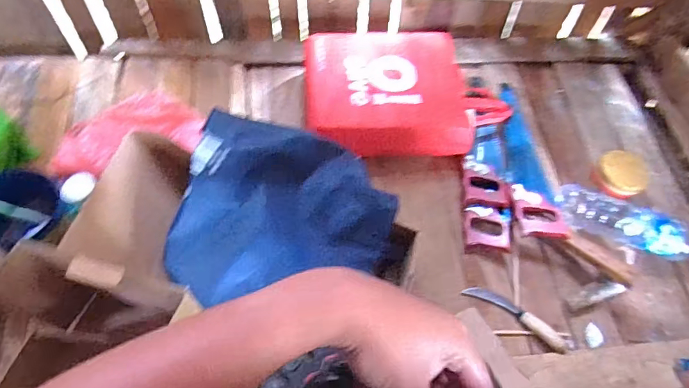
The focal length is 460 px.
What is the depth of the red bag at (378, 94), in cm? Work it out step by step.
Opposite edges: (305, 94), (465, 94)
Physical size ≈ 37.0 cm
Size in pixels = 465 − 305 = 160 px
Distance = focal length × physical size / size in pixels = 460 × 37.0 / 160 = 106.4 cm
